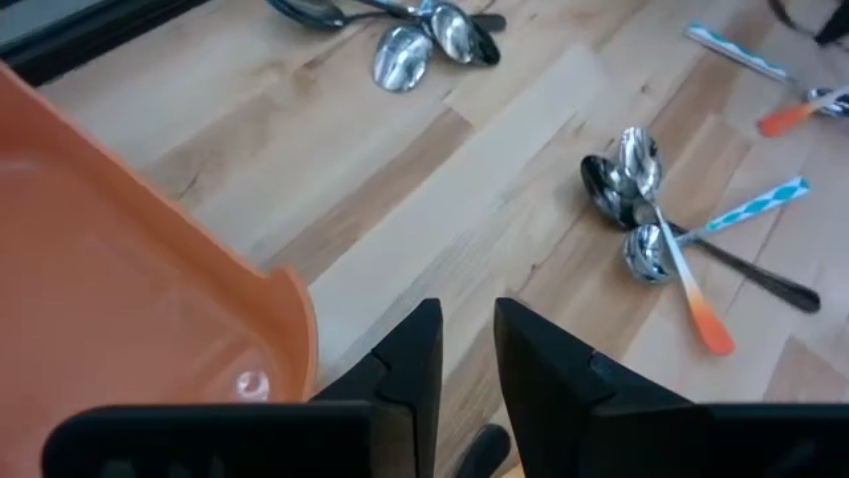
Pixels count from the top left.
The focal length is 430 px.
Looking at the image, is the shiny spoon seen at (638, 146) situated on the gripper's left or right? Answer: Right
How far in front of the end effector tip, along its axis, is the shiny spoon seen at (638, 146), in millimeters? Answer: 228 mm
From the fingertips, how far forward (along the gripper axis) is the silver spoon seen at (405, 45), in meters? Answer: 0.279 m
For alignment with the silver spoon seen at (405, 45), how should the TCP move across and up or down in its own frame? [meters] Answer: Left 0.030 m and up 0.087 m
